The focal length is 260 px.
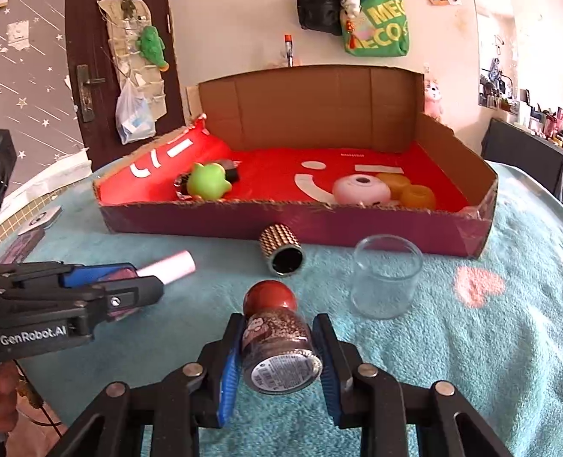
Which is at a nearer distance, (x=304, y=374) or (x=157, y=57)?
(x=304, y=374)

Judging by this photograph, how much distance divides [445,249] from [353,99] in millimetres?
277

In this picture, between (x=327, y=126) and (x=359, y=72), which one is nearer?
(x=359, y=72)

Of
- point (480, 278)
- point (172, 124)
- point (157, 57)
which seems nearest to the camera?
point (480, 278)

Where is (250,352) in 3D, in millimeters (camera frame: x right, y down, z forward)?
(-11, 44, 87)

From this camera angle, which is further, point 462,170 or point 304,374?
point 462,170

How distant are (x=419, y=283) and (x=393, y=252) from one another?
35 millimetres

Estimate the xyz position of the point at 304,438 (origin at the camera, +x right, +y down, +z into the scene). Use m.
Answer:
(0.010, 0.086, 0.083)

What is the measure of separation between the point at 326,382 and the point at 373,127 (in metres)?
0.38

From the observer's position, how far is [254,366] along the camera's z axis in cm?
8.2

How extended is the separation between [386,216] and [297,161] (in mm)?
220

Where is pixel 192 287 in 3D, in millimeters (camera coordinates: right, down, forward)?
(-62, 40, 171)

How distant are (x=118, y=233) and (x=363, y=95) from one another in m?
0.37

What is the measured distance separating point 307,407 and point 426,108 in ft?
4.67

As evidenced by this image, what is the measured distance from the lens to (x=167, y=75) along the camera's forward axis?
1.22 m

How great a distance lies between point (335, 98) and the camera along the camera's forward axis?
1.172 ft

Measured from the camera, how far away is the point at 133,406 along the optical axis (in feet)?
0.18

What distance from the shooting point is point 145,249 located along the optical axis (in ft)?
0.71

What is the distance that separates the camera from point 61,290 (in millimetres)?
95

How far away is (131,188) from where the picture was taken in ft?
0.89

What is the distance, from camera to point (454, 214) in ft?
0.47

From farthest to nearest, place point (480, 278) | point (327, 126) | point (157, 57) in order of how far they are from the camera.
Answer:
point (157, 57)
point (327, 126)
point (480, 278)

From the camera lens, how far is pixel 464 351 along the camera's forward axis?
0.10 m
